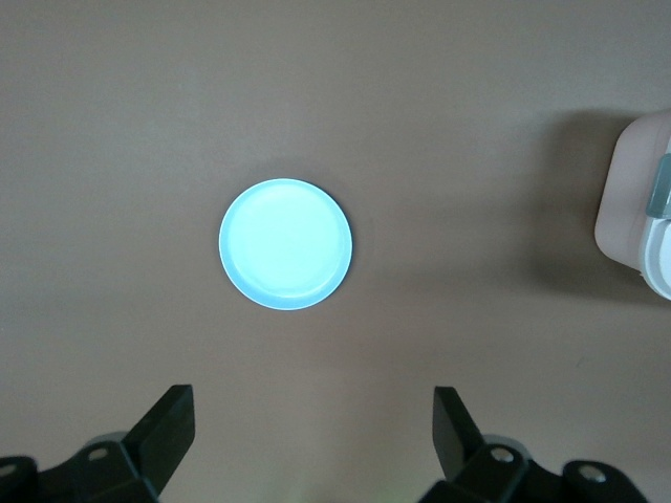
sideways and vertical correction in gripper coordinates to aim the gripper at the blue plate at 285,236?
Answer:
Aligning the claw with the blue plate at 285,236 in gripper coordinates takes 6.6 cm to the left and 5.4 cm up.
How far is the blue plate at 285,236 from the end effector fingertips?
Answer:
The gap between the jaw tips and the blue plate at 285,236 is about 43.1 cm.
